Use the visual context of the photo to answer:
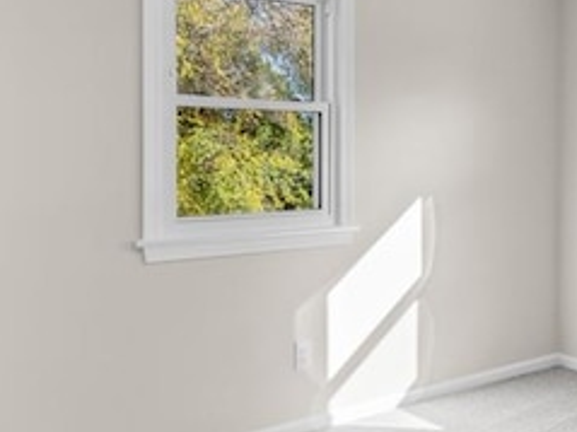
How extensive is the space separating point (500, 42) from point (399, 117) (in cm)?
81

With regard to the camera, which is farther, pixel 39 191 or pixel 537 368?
pixel 537 368

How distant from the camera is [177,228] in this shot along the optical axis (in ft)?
10.8

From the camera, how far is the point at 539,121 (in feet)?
13.7

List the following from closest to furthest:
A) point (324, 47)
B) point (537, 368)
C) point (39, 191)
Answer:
point (39, 191), point (324, 47), point (537, 368)

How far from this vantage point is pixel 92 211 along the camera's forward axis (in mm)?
3111

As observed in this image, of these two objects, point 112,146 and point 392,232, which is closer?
point 112,146

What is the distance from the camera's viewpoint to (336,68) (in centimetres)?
358

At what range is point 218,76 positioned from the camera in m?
3.39

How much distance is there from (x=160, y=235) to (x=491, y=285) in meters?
1.84

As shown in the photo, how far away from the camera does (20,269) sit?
301 centimetres

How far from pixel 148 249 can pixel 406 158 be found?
132cm

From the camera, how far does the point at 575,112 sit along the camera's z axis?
13.5ft

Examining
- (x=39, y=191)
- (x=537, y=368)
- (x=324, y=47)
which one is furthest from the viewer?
(x=537, y=368)

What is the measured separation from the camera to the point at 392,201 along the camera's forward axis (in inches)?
148

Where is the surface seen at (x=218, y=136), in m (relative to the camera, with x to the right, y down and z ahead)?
(-0.28, -0.35, 3.40)

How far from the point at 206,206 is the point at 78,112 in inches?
25.3

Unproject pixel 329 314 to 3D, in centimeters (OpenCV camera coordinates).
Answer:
(21, 45, 363)

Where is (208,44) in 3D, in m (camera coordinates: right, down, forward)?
(-0.32, -0.74, 3.36)

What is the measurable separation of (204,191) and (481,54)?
5.43 ft

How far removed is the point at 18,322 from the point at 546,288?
8.96 feet

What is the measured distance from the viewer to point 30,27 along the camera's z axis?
2.96m
